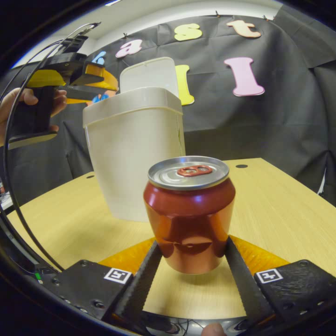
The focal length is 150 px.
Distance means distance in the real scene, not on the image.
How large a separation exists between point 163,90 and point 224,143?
551 mm

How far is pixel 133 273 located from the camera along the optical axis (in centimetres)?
7.5

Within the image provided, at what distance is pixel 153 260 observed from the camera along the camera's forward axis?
10.3 centimetres

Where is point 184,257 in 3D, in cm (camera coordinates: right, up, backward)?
(1.0, -7.9, -9.6)

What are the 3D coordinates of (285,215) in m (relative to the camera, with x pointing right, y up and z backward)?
(0.226, -0.107, -0.211)

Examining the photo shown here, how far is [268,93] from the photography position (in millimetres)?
525

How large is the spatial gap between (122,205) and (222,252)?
26.2cm

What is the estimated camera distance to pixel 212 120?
68.8cm

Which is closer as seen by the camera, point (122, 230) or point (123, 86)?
point (122, 230)

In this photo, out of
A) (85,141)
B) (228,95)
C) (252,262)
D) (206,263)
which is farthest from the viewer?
(85,141)

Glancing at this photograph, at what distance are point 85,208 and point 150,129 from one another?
354mm

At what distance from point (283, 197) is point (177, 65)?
889 millimetres

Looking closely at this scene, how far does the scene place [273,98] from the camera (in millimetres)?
523

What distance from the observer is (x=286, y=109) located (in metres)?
0.511

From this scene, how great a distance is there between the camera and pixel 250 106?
59.0cm

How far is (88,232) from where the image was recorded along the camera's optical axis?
0.278 metres

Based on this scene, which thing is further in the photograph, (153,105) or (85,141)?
(85,141)

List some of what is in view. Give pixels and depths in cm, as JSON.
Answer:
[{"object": "can", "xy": [189, 212], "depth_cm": 7.8}, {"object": "counter", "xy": [282, 205], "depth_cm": 24.7}]
